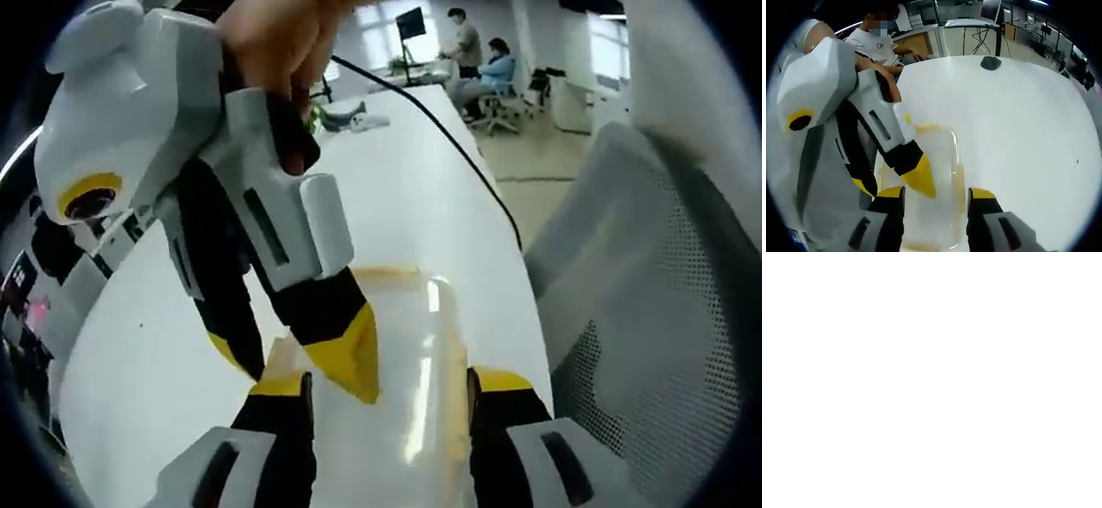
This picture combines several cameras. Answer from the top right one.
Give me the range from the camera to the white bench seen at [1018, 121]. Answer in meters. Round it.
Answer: 0.21 meters
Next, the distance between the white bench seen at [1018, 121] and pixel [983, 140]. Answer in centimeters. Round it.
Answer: 11 centimeters
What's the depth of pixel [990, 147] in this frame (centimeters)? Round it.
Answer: 20 centimeters
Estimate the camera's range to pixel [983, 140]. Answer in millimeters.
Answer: 211 millimeters
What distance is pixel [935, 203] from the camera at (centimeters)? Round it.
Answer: 17 centimeters
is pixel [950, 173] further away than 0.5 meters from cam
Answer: No
